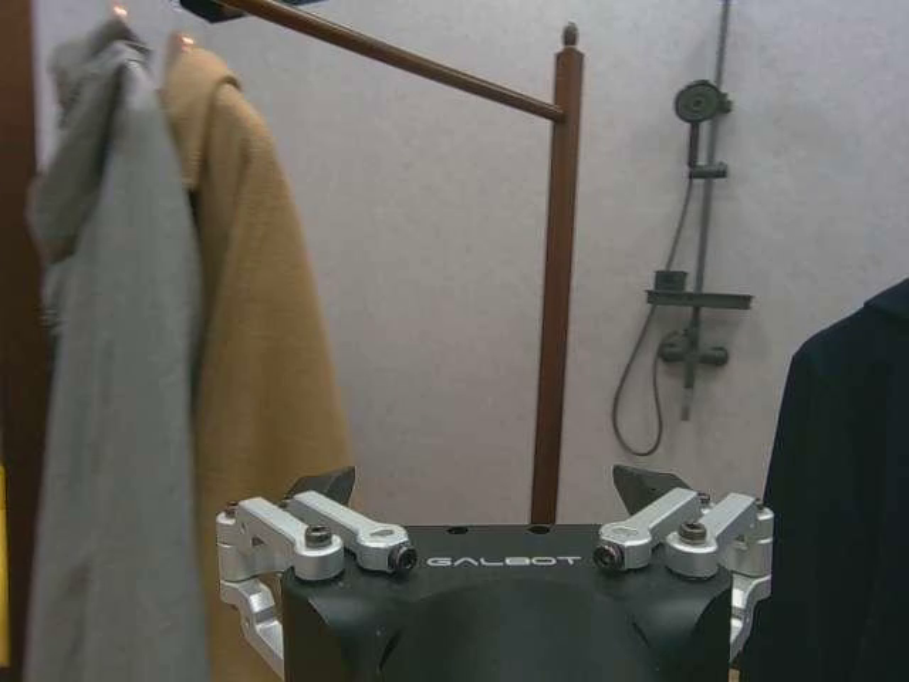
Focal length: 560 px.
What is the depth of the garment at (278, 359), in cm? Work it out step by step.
Real size ≈ 9.1 cm
Endpoints: (201, 366), (328, 356)
Size in pixels = √((328 − 201)² + (366 − 356)²) = 127 px
Distance from the camera = focal length × real size / size in pixels = 560 × 9.1 / 127 = 40.1 cm
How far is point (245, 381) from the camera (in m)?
0.408
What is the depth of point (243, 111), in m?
0.445
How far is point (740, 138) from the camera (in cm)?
159.6
